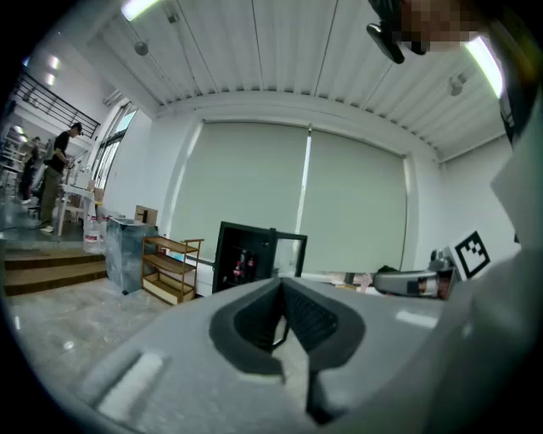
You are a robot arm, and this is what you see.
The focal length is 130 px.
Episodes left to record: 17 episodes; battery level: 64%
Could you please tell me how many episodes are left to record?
17 episodes.
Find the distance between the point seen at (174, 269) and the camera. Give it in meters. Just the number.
1.08
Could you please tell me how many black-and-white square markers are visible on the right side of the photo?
One marker.
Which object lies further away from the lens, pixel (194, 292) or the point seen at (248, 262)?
pixel (194, 292)
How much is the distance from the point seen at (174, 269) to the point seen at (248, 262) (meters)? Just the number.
0.85
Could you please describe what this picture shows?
A fisheye view from a gripper shows a bright indoor workspace with a pale table surface, large drawn window blinds, a small wooden cart, a dark open-fronted box, and people standing on a raised area to the left.
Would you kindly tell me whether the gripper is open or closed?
The gripper looks closed or nearly closed, with its jaws close together.
